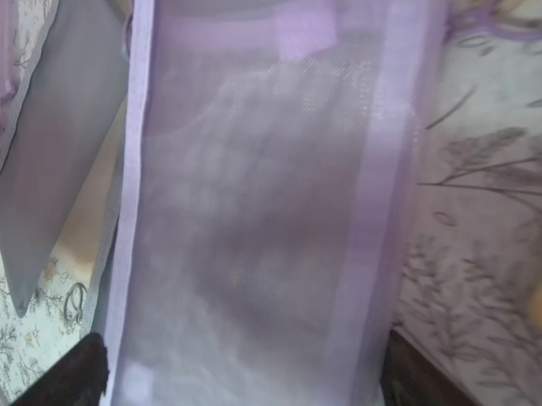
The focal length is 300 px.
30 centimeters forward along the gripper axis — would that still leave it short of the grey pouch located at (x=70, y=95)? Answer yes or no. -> No
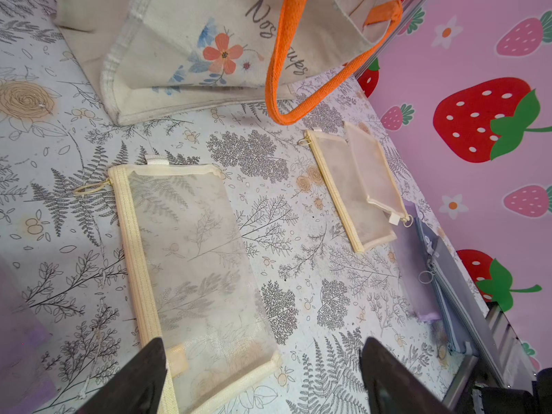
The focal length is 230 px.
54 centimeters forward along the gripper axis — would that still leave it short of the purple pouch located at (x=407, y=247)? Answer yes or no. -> No
